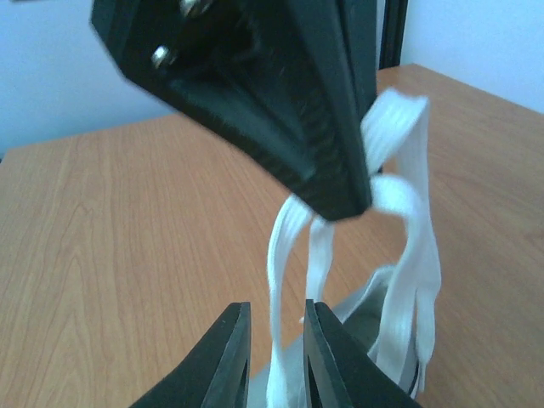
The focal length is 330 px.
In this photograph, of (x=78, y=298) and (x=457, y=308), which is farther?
(x=78, y=298)

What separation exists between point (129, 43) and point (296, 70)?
46mm

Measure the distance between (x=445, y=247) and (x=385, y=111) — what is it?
237mm

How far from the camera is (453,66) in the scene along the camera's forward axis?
0.557m

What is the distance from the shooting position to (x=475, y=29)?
1.640 feet

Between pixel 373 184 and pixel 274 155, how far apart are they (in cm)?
2.6

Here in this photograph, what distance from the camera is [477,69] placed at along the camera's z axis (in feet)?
1.697

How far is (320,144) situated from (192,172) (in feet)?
1.106

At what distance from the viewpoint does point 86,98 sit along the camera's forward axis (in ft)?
1.706

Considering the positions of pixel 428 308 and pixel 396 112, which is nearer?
pixel 396 112

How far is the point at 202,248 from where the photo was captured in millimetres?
298

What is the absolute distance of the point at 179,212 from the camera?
0.341 metres

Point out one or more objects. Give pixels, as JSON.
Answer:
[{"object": "strand", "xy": [279, 246]}]

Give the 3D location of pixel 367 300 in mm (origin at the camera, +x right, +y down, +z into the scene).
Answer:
(47, 48, 165)

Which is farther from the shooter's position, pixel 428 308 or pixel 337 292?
pixel 337 292

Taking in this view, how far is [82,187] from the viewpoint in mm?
392

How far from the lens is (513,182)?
332 mm

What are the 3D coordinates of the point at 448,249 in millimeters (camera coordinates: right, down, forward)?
(145, 38, 273)
